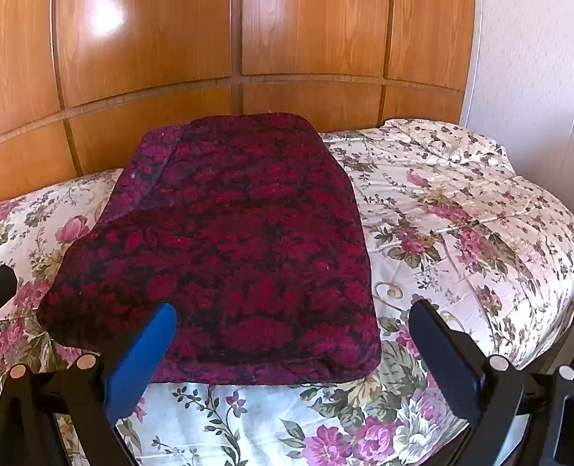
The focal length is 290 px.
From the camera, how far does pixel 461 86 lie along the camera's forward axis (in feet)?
2.397

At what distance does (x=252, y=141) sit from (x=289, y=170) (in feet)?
0.157

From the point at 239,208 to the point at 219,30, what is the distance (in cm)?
49.2

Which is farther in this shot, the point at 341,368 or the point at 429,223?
the point at 429,223

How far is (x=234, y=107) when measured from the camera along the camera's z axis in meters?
0.567

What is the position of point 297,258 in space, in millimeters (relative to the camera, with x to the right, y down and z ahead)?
(5, 13, 144)

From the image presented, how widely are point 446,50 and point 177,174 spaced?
87.5cm

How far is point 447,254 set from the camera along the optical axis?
30.1cm

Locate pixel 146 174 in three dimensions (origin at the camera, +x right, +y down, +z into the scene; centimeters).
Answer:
(-10.6, -4.3, 19.5)

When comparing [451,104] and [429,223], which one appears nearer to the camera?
[429,223]

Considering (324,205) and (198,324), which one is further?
(324,205)

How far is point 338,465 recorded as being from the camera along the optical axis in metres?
0.141

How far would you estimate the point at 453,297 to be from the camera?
24.7 centimetres

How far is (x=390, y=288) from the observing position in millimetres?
257

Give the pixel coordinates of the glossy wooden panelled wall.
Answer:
(151, 30)

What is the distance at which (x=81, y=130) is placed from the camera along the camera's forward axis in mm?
457

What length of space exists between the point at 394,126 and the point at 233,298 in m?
0.702

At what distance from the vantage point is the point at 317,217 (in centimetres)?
16.9
